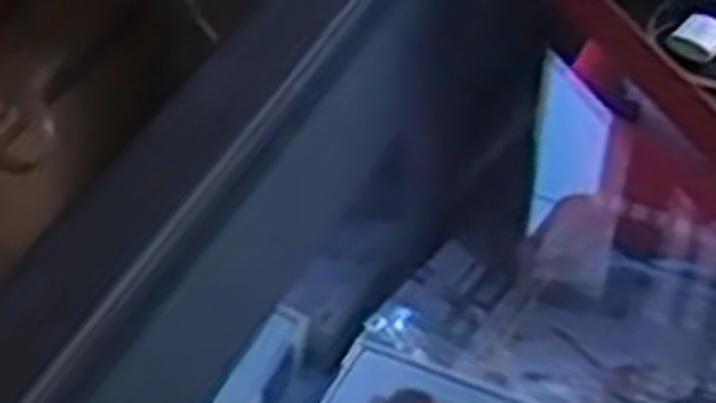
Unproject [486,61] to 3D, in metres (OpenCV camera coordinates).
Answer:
(0.071, -0.078, 0.814)

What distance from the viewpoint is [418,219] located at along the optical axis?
2.698ft

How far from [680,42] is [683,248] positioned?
0.265 meters

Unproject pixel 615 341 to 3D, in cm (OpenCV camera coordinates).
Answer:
(13.5, 7.4, 77.2)

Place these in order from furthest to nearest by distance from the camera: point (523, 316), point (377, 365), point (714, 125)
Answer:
point (523, 316) → point (377, 365) → point (714, 125)

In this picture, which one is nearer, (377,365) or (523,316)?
(377,365)

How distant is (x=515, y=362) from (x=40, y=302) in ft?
0.871

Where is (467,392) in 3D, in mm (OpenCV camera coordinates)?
(52, 92, 700)

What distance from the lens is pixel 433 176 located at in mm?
825

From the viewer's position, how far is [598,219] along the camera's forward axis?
800 mm

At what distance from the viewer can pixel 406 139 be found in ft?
2.667

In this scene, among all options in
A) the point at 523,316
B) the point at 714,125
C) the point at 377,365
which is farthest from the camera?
the point at 523,316

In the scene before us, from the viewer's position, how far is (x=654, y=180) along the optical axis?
0.759 meters

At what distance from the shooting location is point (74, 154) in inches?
48.07

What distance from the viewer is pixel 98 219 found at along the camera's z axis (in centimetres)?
57.1

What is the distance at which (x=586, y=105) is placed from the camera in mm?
743

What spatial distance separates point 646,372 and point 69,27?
624mm

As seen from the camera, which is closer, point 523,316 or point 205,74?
point 205,74

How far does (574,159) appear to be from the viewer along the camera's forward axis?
2.547ft

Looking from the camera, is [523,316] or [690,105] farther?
[523,316]

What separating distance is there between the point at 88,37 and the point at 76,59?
0.079ft

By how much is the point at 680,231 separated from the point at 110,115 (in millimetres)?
574

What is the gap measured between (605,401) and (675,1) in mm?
240
